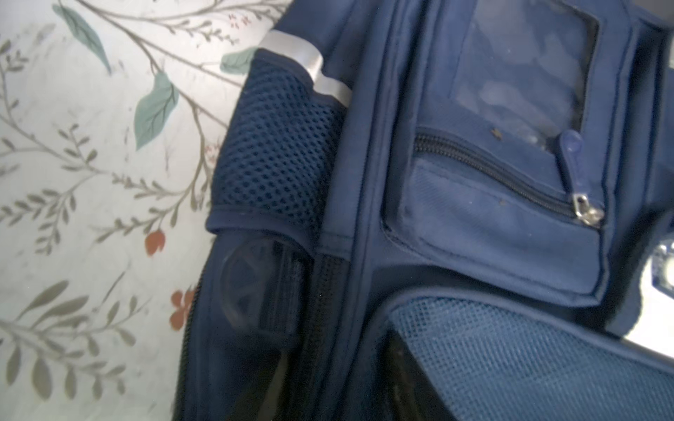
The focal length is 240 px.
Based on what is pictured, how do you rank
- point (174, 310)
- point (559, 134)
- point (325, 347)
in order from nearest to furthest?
point (325, 347), point (174, 310), point (559, 134)

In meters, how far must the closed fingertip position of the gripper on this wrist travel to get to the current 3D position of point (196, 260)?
0.07

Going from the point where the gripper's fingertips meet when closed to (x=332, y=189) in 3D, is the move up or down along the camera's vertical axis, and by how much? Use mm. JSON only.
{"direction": "up", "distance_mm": 58}

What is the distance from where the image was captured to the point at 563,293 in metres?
0.11

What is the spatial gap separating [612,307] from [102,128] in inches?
10.01

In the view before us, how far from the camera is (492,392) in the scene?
0.319ft

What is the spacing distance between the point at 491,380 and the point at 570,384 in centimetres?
3.8

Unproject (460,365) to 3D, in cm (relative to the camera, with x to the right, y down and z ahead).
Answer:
(5.1, 6.0, 9.7)

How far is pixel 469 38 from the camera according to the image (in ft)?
0.42

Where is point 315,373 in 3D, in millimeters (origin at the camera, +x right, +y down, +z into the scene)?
(-7, 52, 79)

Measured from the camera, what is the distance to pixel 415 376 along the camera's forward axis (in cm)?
6.8

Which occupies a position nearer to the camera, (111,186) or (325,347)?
(325,347)

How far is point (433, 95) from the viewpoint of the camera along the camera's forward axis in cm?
11.2

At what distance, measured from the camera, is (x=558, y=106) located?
139 mm

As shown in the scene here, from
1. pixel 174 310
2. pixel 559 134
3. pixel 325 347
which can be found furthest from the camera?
pixel 559 134

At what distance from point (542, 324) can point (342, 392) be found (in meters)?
0.09

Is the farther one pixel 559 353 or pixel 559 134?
pixel 559 134

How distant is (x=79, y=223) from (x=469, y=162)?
0.562 ft

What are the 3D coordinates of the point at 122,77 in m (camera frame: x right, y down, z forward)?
(-0.105, -0.061, 0.115)

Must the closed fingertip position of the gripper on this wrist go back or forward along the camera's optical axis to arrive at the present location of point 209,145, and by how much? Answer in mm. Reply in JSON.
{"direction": "forward", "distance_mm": 25}

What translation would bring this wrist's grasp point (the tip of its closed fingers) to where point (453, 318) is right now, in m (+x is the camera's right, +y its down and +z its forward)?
(0.049, -0.008, 0.004)

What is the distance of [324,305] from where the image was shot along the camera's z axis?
8.4 cm

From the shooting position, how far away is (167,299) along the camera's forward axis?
10.2 cm

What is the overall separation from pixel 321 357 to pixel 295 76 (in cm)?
10.8

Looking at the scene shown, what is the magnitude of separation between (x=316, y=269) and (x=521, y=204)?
0.10 m

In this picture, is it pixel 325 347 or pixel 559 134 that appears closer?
pixel 325 347

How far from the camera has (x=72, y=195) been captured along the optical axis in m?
0.10
